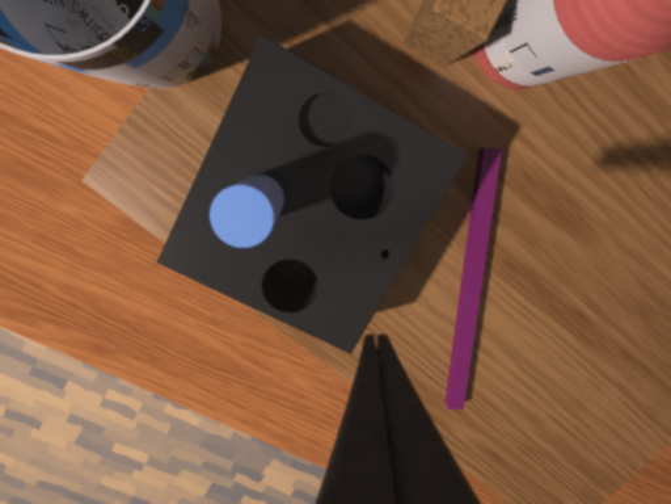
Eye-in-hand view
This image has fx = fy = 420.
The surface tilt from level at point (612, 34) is 59°.
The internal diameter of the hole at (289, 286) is 1 in.
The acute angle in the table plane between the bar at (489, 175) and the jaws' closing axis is 85°.
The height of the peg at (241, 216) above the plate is 2 in.
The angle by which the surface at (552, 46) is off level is 90°.
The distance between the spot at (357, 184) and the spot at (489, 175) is 3 in.
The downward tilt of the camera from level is 76°.
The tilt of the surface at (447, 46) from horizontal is 90°.
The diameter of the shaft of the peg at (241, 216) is 1 in.
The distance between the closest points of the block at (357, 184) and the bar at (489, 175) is 1 in.
